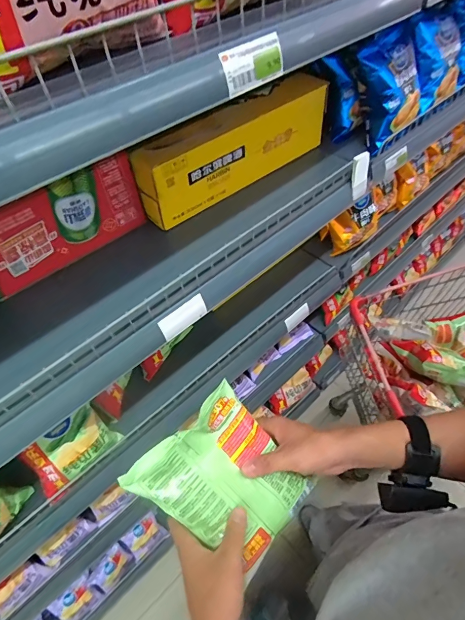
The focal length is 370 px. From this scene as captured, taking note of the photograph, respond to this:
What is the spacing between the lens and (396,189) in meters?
1.015

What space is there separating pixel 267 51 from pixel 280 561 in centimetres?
134.0

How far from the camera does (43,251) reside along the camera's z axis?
0.571 metres

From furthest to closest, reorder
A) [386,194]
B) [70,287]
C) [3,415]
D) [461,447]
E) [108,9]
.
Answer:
[386,194]
[70,287]
[3,415]
[461,447]
[108,9]

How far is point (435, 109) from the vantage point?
840mm

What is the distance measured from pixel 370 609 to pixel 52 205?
596 mm

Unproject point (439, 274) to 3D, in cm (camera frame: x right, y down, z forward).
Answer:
(52.6, -8.9, 95.1)

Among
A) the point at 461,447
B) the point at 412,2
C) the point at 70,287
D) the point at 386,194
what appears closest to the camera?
the point at 461,447

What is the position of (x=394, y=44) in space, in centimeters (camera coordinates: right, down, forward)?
(29.8, -48.8, 68.8)

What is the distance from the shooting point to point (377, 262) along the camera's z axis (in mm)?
1256

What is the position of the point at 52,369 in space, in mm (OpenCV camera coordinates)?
(-224, 74, 466)

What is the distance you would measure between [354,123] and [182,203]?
0.425 metres

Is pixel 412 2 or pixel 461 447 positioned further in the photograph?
pixel 412 2

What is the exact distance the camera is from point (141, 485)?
400 millimetres

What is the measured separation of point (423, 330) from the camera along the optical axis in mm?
960

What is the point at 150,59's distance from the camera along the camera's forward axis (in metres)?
0.334

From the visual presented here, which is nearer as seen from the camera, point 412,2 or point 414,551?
point 414,551

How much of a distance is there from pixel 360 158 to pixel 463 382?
55.6cm

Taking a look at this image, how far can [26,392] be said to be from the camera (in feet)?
1.492

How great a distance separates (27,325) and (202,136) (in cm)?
45.4

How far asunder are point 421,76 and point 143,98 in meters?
0.647

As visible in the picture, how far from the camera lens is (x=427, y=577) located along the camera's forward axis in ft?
0.939

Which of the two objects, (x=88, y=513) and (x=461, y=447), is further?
(x=88, y=513)
